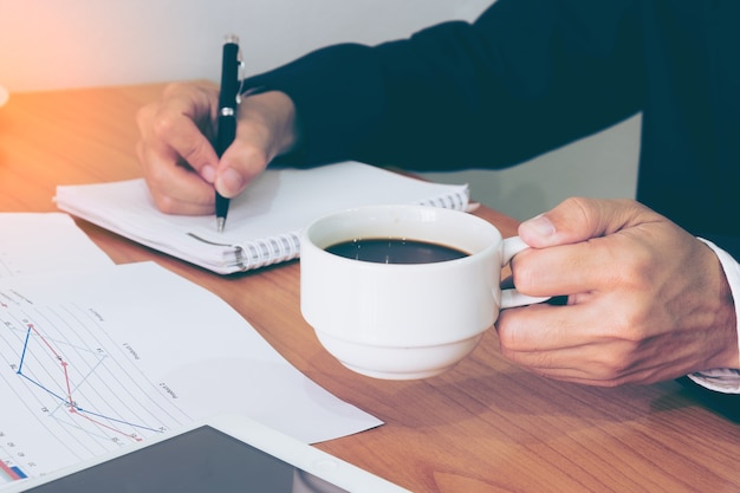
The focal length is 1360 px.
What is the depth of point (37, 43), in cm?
102.0
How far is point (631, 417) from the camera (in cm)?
58.1
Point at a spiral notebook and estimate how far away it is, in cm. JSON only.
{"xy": [251, 212], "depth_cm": 78.1}
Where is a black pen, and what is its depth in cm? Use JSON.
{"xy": [226, 112], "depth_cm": 79.8}
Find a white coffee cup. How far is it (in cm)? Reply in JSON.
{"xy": [404, 293], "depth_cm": 52.3}
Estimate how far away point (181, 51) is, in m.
1.105
